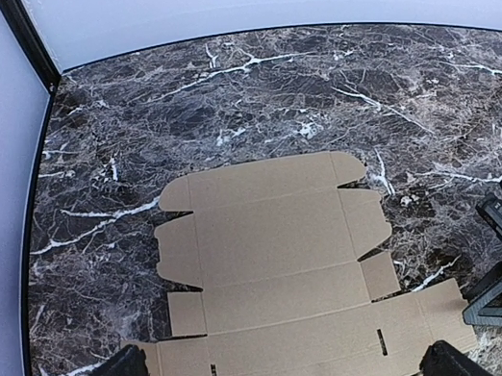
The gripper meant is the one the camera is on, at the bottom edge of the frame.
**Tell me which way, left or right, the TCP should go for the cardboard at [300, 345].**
Confirmed: right.

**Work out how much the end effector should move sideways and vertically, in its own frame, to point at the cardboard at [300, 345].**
Shift 0.6 inches right and 7.2 inches down.

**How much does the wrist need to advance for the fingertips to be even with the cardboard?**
Approx. 6.3 inches.

